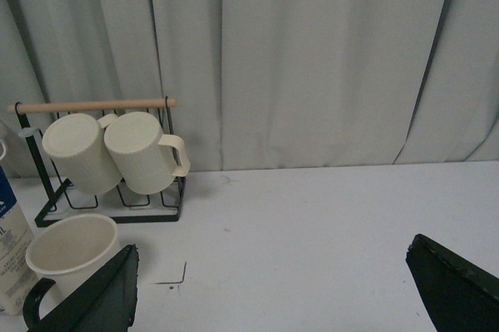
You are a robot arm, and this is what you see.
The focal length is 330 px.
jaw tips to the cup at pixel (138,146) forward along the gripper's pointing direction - 30.2 cm.
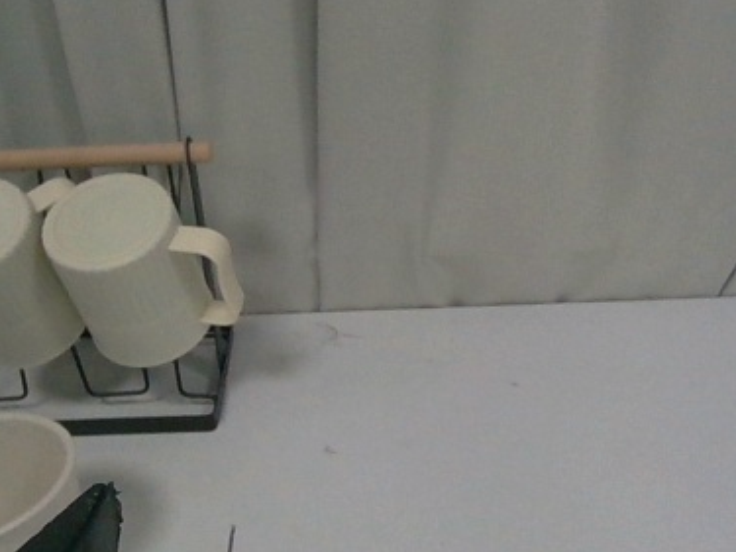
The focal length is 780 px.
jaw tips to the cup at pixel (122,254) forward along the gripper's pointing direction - 30.4 cm.
